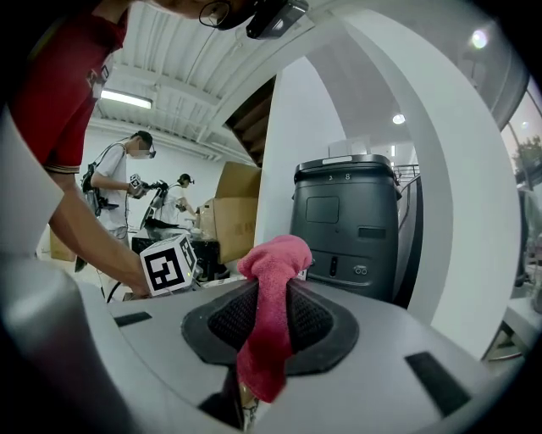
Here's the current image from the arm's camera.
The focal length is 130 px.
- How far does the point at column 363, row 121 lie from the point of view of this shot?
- 261.5 centimetres.
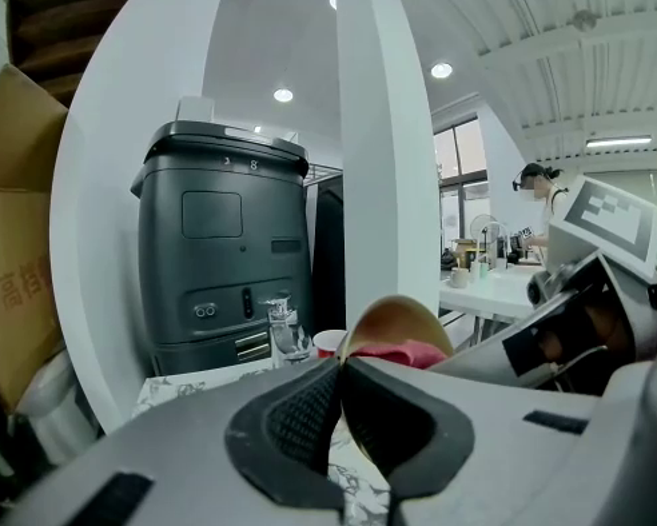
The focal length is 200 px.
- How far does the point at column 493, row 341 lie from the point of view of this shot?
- 7.9 centimetres.
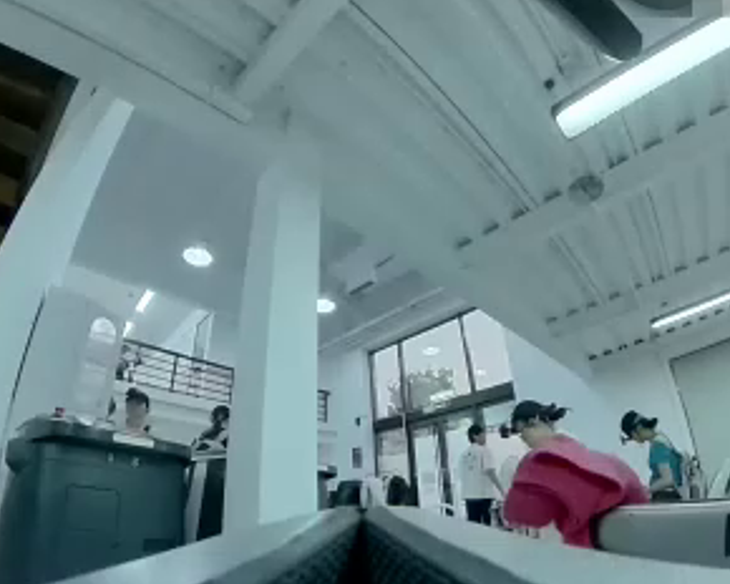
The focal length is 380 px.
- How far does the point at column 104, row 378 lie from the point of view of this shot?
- 182.2 centimetres.
